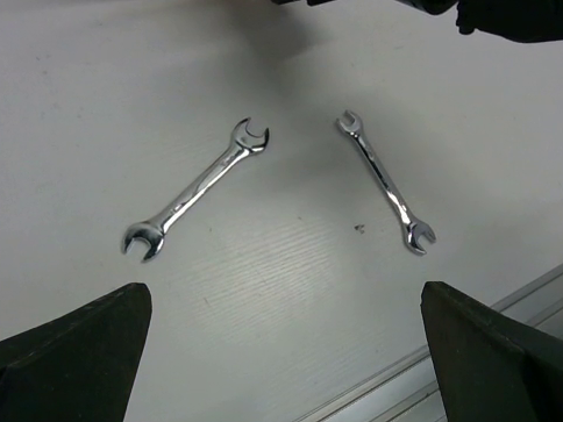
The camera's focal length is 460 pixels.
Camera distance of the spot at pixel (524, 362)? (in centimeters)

7.9

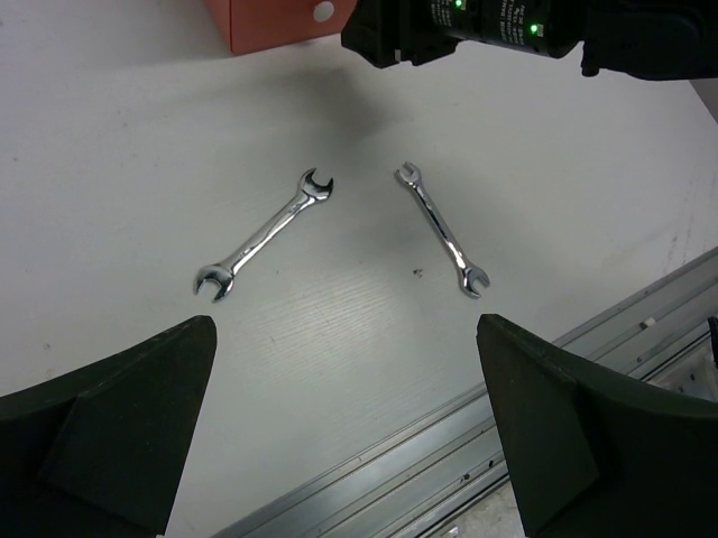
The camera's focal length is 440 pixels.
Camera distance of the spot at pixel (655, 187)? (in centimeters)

54.5

